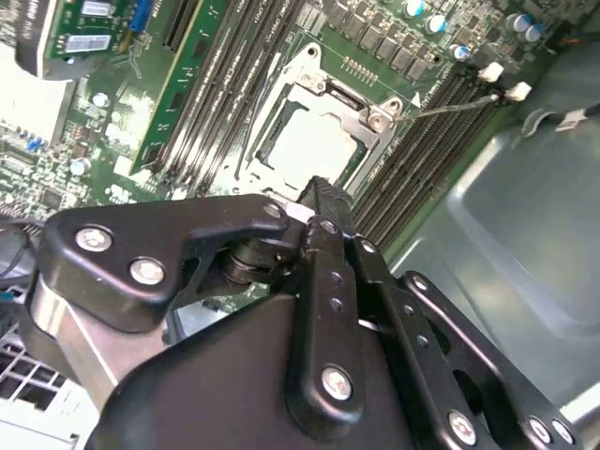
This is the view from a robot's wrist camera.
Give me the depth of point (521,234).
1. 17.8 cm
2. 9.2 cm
1.
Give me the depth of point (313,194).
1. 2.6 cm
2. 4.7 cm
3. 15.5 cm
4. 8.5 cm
3.
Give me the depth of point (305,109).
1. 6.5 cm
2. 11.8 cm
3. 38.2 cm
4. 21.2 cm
4.
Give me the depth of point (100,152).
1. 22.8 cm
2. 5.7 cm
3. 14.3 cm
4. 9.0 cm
1.
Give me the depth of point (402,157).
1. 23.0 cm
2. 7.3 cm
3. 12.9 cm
1.
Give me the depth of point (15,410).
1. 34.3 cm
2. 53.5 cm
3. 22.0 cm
3.
